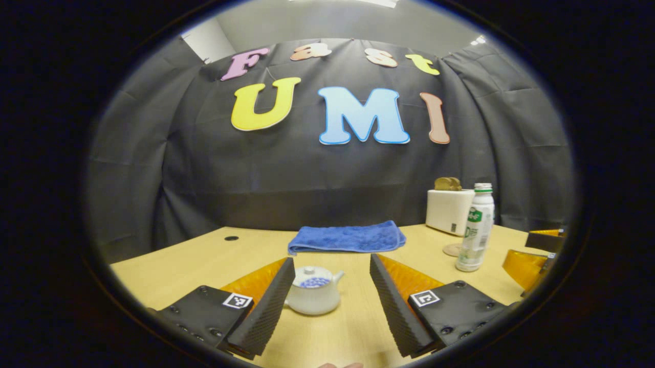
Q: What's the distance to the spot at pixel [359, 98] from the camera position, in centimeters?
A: 61.3cm
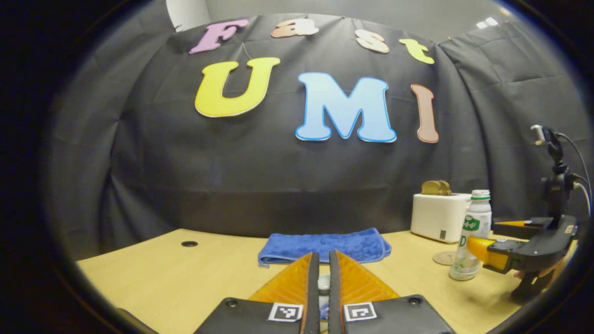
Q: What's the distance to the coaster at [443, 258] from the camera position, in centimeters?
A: 29.3cm
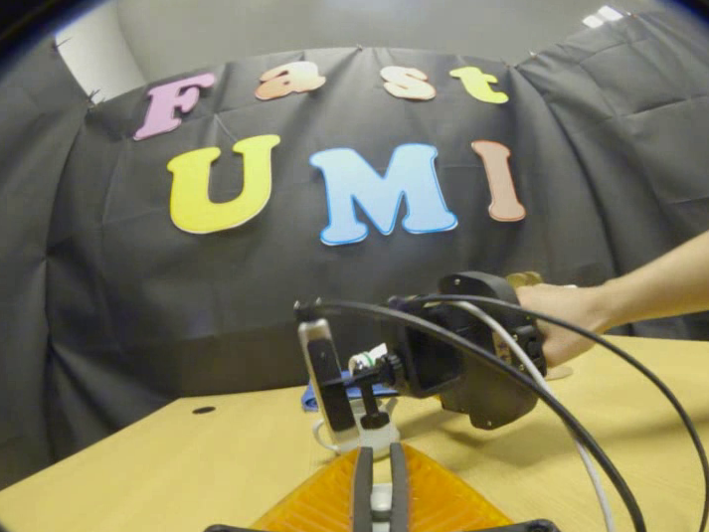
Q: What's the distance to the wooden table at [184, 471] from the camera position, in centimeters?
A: 30.0cm
